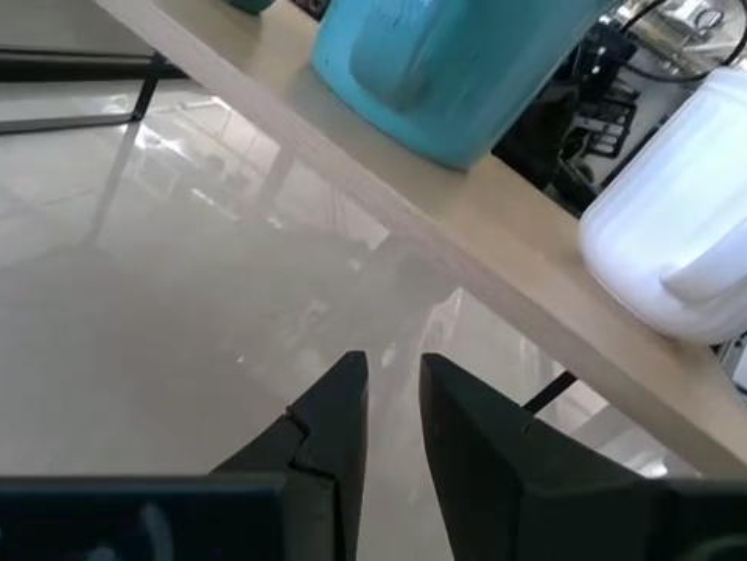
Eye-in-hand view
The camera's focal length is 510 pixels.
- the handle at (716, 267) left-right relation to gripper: right
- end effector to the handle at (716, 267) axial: 8 centimeters
